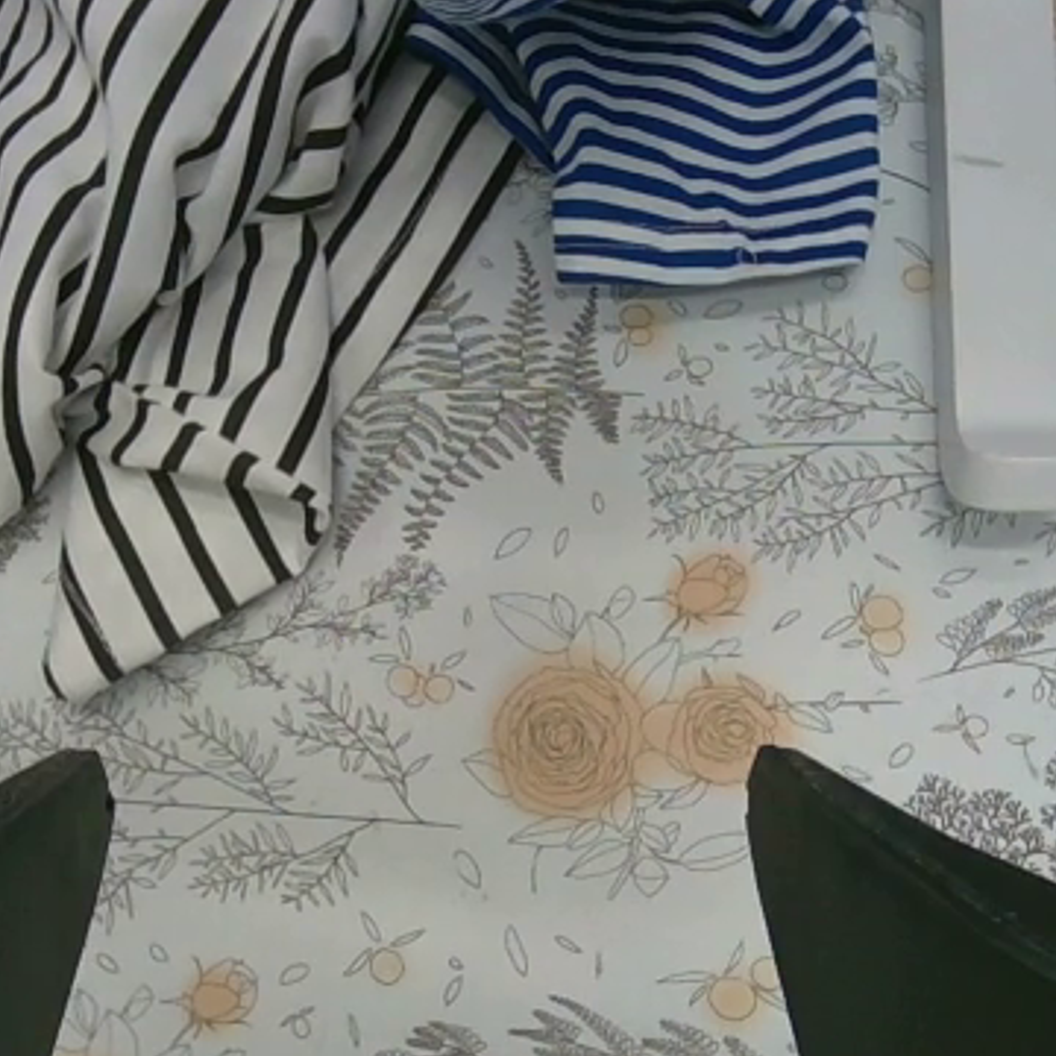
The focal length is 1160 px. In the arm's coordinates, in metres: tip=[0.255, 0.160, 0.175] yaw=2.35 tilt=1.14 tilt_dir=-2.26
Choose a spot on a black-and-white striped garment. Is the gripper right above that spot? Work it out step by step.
Black-and-white striped garment: pixel (130, 200)
Spot straight below the gripper: (558, 857)
Error right in the picture ≈ -0.108 m
Error up in the picture ≈ 0.174 m
Picture right, in the arm's axes = (cos(yaw), sin(yaw)) = (cos(2.35), sin(2.35)) = (-0.703, 0.711)
Picture up, in the arm's axes = (-sin(yaw), cos(yaw)) = (-0.711, -0.703)
Move = error right × picture right + error up × picture up = -0.108 × (-0.703, 0.711) + 0.174 × (-0.711, -0.703) = (-0.048, -0.199) m
Goal = tip + move = (0.255, 0.160) + (-0.048, -0.199) = (0.207, -0.039) m
Distance to move = √((-0.048)² + (-0.199)²) = 0.205 m
Lined up (within 0.02 m)? 0.205 ≥ 0.02, so no
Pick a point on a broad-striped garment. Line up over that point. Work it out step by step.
Broad-striped garment: pixel (679, 63)
Spot straight below the gripper: (558, 857)
Error right in the picture ≈ 0.042 m
Error up in the picture ≈ 0.217 m
Picture right, in the arm's axes = (cos(yaw), sin(yaw)) = (cos(2.35), sin(2.35)) = (-0.703, 0.711)
Picture up, in the arm's axes = (-sin(yaw), cos(yaw)) = (-0.711, -0.703)
Move = error right × picture right + error up × picture up = 0.042 × (-0.703, 0.711) + 0.217 × (-0.711, -0.703) = (-0.184, -0.123) m
Goal = tip + move = (0.255, 0.160) + (-0.184, -0.123) = (0.071, 0.037) m
Distance to move = √((-0.184)² + (-0.123)²) = 0.221 m
Lined up to begin with (within 0.02 m)? 0.221 ≥ 0.02, so no
